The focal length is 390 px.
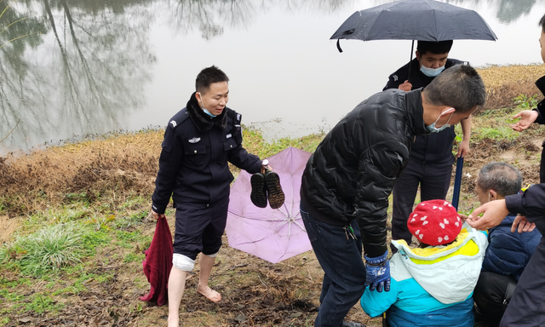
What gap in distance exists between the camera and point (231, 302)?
3.21 meters

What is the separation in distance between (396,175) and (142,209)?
12.4 feet

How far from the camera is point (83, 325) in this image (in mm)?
2889

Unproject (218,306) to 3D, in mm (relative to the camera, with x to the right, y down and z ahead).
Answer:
(-442, 1165, 3166)

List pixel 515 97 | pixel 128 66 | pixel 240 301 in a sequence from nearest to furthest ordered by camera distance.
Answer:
pixel 240 301, pixel 515 97, pixel 128 66

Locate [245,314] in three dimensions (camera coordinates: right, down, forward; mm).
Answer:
(-212, 1194, 3062)

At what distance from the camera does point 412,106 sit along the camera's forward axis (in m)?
1.87

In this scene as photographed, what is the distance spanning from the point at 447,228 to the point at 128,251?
3126 millimetres

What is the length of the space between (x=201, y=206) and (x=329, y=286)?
1045 mm

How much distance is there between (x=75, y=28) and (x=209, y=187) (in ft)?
46.9

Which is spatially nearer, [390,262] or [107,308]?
[390,262]

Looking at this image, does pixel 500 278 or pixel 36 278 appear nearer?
pixel 500 278

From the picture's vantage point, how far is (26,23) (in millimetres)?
14219

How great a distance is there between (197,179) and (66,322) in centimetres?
152

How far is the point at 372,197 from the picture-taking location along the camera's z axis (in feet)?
6.07

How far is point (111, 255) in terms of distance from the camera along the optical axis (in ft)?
12.9

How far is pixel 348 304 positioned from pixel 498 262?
0.94 meters

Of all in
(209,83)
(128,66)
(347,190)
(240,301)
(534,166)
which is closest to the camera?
(347,190)

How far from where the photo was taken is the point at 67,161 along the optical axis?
6.45 metres

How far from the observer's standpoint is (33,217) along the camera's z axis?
16.1 ft

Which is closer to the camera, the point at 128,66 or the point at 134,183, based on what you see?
the point at 134,183

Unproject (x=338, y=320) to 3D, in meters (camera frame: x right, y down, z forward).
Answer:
(0.40, 0.96, 2.36)

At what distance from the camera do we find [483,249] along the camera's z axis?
2363 mm
